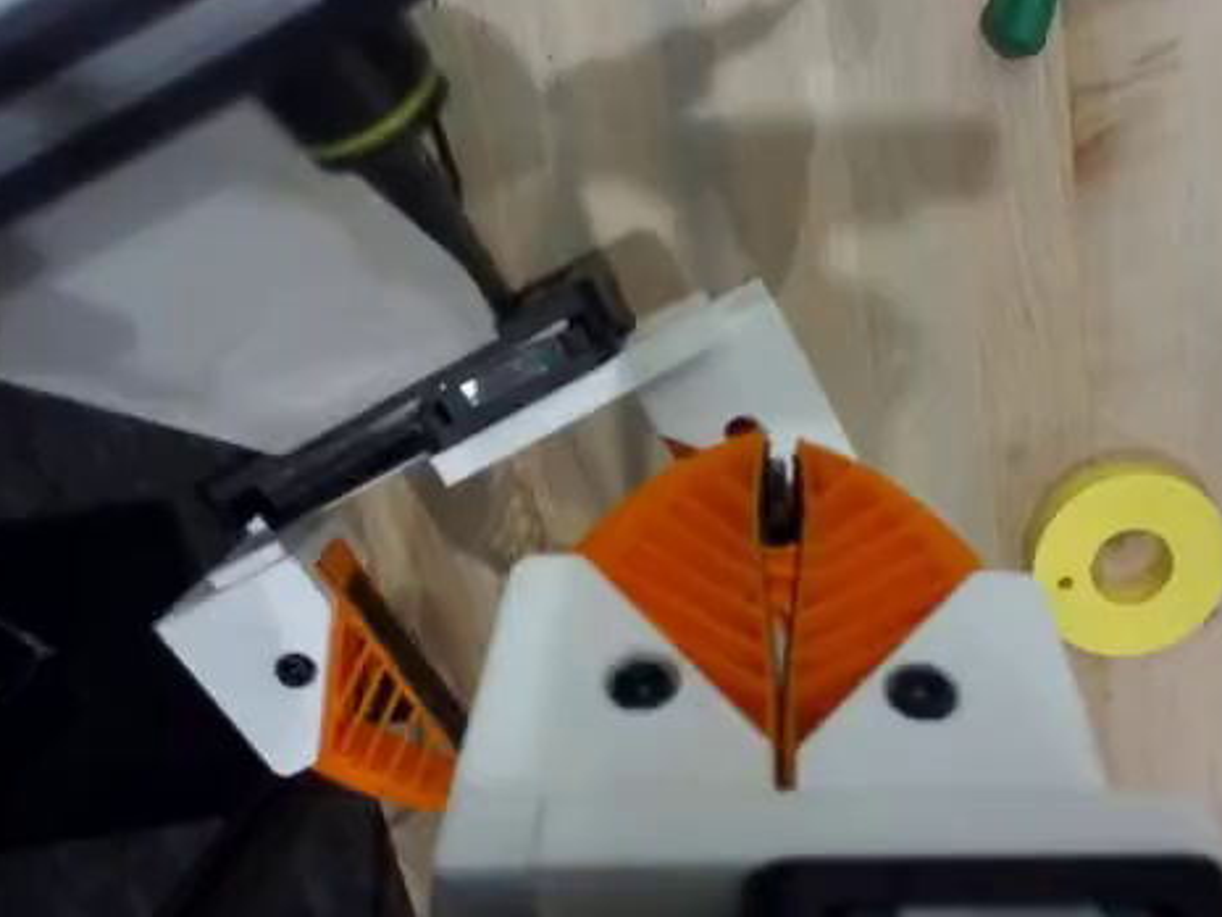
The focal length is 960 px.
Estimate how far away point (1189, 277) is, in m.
0.406
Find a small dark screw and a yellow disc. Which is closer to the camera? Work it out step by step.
Small dark screw: pixel (918, 684), depth: about 13.3 cm
Yellow disc: pixel (1118, 497), depth: about 41.5 cm
Depths: 13.3 < 41.5
Closer: small dark screw
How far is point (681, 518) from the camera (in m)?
0.173
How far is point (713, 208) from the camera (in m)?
0.392
